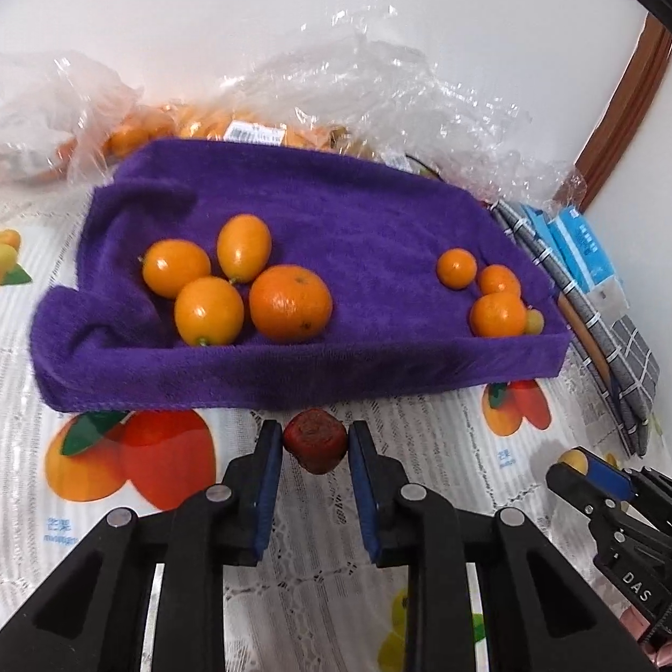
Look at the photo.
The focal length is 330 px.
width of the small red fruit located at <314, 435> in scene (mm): 23
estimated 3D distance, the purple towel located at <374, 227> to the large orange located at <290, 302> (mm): 150
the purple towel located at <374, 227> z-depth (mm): 263
